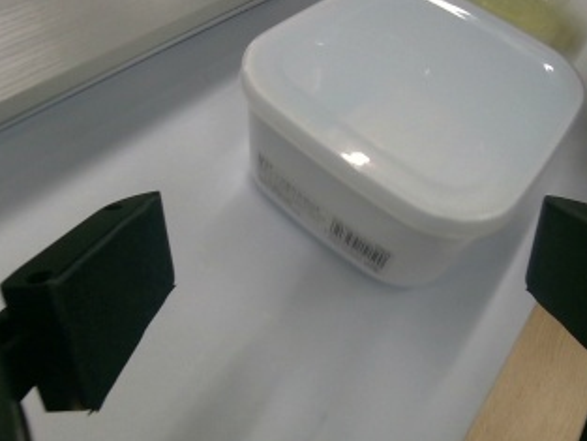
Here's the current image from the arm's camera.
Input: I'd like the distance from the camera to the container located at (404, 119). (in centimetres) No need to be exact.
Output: ~14 centimetres
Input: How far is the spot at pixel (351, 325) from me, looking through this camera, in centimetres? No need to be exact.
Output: ~17 centimetres
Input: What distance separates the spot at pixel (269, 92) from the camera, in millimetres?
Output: ~140 millimetres
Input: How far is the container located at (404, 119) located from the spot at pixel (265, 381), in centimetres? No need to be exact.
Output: ~11 centimetres
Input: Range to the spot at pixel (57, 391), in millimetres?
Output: ~73 millimetres
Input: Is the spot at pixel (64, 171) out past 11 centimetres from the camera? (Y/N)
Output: Y
